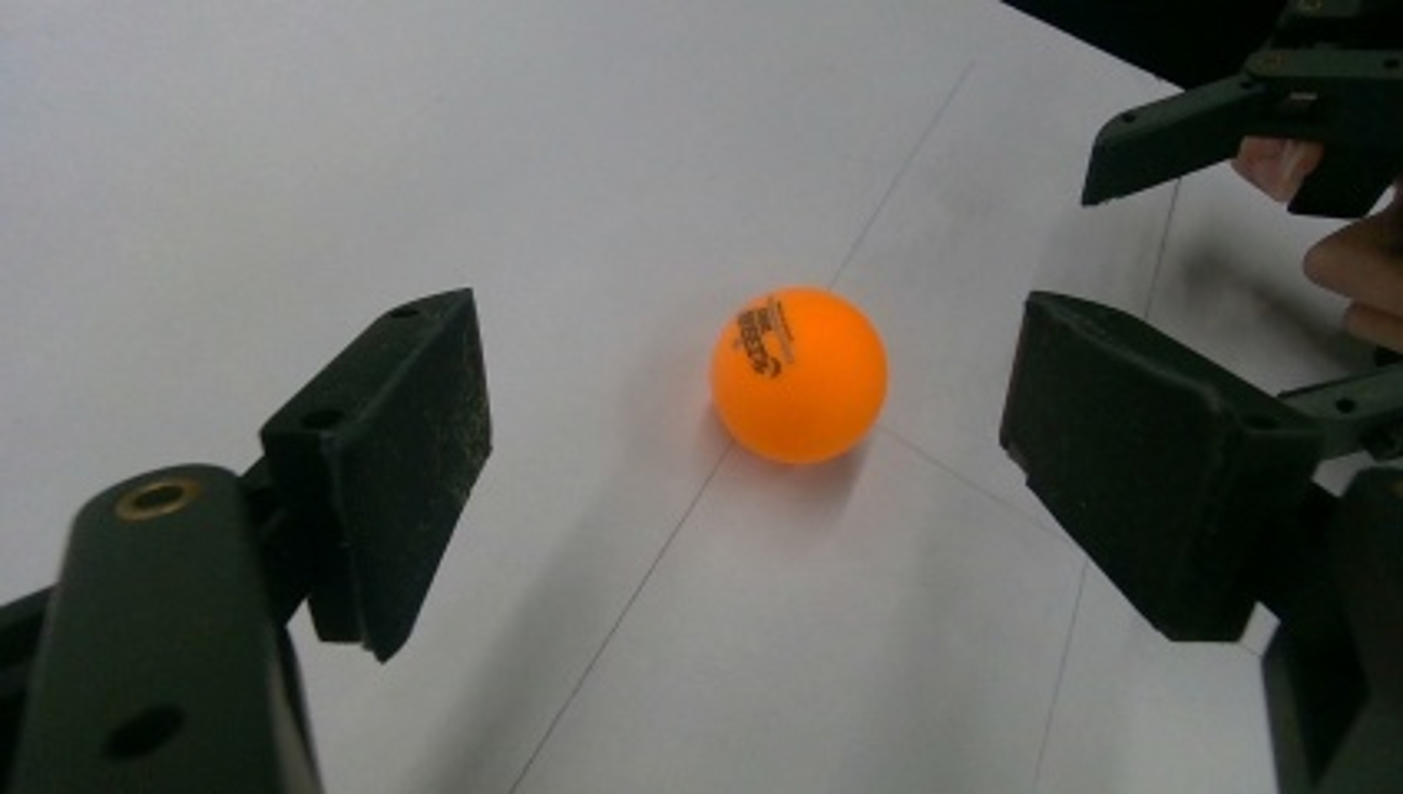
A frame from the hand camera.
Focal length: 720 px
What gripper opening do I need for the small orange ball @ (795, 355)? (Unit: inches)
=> About 1.5 in
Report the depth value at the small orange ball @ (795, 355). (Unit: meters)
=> About 0.148 m
